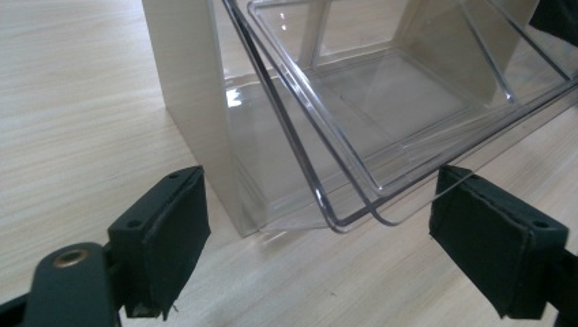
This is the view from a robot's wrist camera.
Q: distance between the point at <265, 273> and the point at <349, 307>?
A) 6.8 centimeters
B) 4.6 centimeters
B
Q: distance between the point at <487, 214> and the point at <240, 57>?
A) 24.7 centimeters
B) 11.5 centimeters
A
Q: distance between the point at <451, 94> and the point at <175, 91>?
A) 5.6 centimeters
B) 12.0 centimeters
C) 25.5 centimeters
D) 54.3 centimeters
C
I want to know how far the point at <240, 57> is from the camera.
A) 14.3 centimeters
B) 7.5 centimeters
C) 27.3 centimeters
C
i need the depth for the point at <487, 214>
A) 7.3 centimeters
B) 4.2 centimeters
A
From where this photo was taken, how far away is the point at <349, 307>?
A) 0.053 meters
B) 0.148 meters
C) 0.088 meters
B
